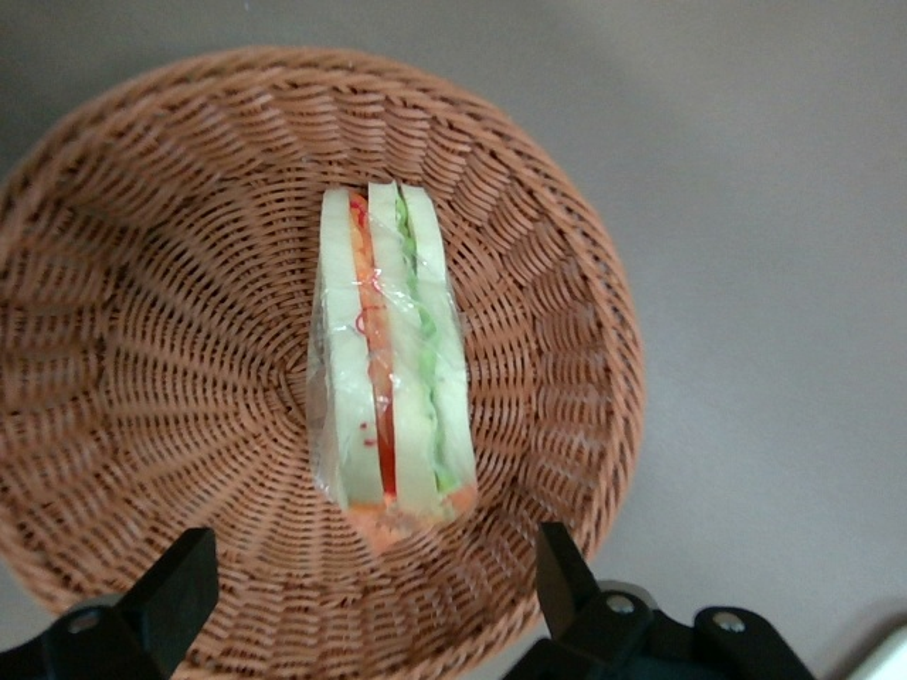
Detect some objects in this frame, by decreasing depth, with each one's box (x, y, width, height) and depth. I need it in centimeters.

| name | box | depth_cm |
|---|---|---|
| brown wicker basket | [0, 48, 643, 631] | 25.8 |
| wrapped sandwich | [308, 183, 168, 367] | 19.0 |

